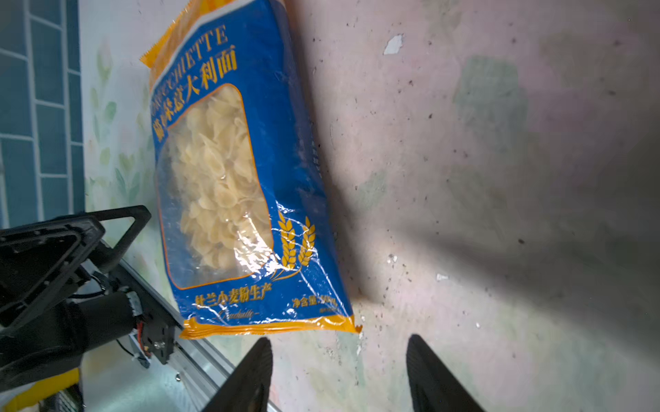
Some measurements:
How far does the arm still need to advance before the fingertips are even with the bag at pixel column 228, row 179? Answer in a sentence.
The bag at pixel column 228, row 179 is 10 cm ahead.
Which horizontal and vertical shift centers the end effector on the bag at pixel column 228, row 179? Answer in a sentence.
The move is 7 cm left and 3 cm up.
